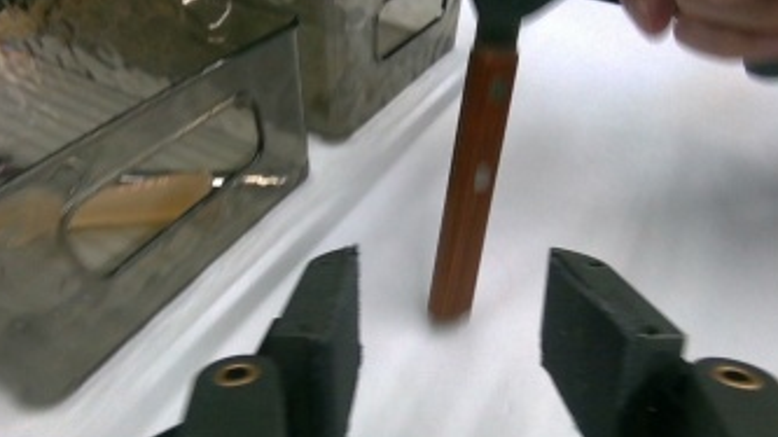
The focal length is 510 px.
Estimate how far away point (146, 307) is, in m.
0.18
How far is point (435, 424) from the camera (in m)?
0.17
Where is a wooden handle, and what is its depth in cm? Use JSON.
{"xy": [494, 64], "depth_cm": 13.4}
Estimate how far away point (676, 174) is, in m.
0.28
